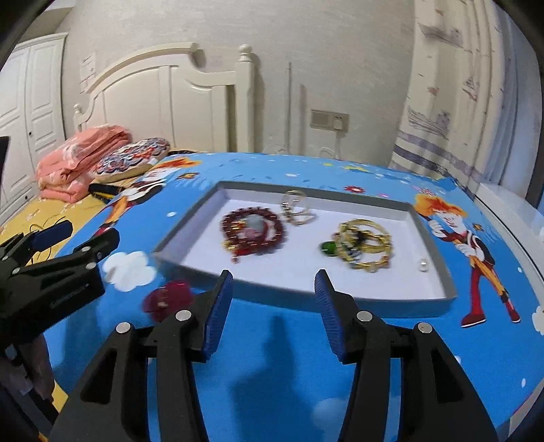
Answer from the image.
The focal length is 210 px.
Question: What's the depth of the point at (407, 83) in this frame? (Unit: inches) Number only.
Answer: 25.8

Question: What's the depth of the point at (247, 241) in this frame? (Unit: inches) Number only.
Answer: 8.7

Question: What's the depth of the point at (348, 347) in this frame? (Unit: inches) Number only.
Answer: 2.4

Question: What's the depth of the point at (182, 233) in this frame? (Unit: inches) Number only.
Answer: 8.8

Question: What's the depth of the point at (200, 58) in this frame? (Unit: inches) Number only.
Answer: 29.8

Question: What's the depth of the point at (416, 112) in this frame? (Unit: inches) Number only.
Answer: 20.5

Question: What's the camera's distance to the point at (298, 389)? (Unit: inches) Number only.
Answer: 4.4

